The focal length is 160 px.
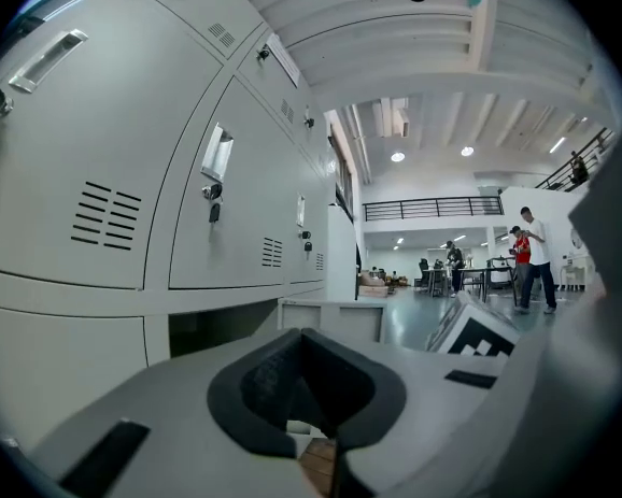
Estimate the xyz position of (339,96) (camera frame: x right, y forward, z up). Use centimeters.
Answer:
(29.0, 117.5, 143.5)

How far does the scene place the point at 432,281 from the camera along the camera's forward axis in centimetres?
384.4

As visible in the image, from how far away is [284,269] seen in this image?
38.8cm

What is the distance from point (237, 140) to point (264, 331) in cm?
44.5

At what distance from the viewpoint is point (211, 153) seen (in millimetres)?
202

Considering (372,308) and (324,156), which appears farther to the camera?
(324,156)

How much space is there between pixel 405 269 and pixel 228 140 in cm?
675.4

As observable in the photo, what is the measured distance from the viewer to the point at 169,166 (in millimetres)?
147

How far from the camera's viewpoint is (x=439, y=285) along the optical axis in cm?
367.6

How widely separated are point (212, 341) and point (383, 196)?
20.360 feet

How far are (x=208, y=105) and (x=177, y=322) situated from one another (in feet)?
2.115

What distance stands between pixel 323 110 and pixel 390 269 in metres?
5.939

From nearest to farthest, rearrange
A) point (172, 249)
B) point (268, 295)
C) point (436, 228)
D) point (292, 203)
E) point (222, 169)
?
point (172, 249)
point (222, 169)
point (268, 295)
point (292, 203)
point (436, 228)

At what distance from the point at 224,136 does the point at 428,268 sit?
5.118 m

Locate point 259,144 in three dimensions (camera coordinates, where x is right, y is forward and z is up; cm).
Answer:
(-10.9, 30.4, 22.7)

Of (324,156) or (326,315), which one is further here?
(324,156)

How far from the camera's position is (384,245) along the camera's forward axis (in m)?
6.230

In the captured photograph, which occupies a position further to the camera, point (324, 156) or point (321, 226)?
point (324, 156)

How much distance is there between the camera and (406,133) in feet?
11.500

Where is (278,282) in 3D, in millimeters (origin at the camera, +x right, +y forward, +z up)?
(-75, 364, -77)

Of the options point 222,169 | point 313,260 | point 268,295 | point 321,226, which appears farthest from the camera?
point 321,226

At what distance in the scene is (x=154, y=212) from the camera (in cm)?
13.7

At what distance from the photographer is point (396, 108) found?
10.120ft
